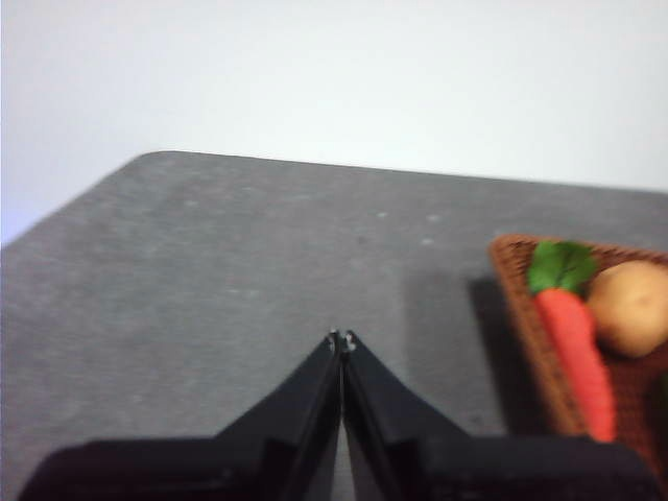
Question: Which is the more faraway one, the basket seen at (522, 313) or the spot at pixel (324, 243)?
Answer: spot at pixel (324, 243)

Question: how far is the spot at pixel (248, 258) from the basket seen at (522, 313) in real life
Use cm. Just the number.
Answer: 26.1

Question: depth of the spot at pixel (248, 258)
Use cm. Just the number.
Answer: 46.1

